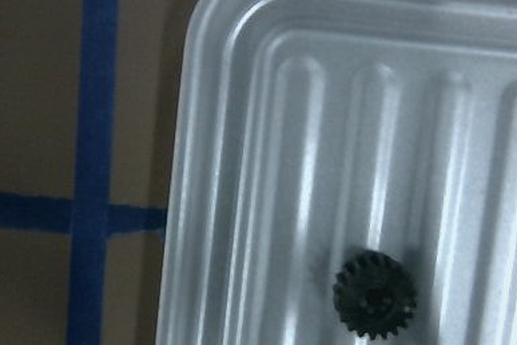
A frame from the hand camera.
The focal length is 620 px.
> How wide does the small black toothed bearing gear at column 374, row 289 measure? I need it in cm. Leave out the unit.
2.1
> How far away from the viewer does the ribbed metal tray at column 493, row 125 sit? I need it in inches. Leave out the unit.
6.6
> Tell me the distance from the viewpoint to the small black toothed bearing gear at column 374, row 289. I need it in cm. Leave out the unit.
16.2
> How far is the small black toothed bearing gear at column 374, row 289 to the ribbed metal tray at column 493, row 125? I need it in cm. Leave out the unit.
5.5
